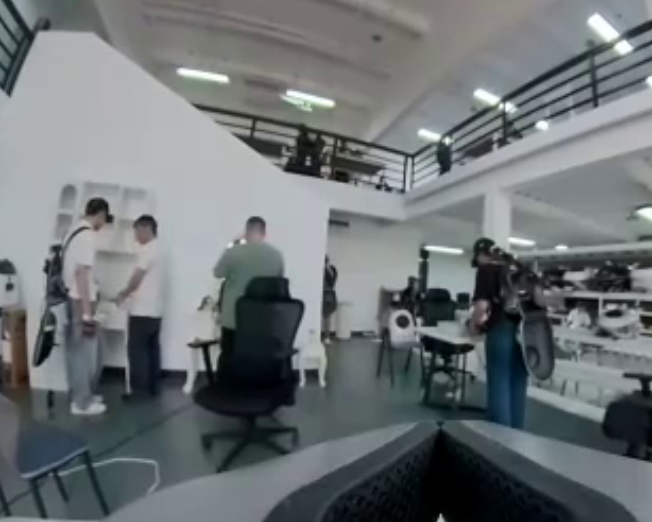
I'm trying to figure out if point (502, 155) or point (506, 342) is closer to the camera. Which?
point (506, 342)
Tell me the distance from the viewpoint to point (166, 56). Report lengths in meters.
6.43
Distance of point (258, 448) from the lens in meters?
1.95
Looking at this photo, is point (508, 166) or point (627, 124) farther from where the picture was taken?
point (508, 166)
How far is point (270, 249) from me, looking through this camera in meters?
2.96
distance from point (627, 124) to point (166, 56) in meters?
8.26
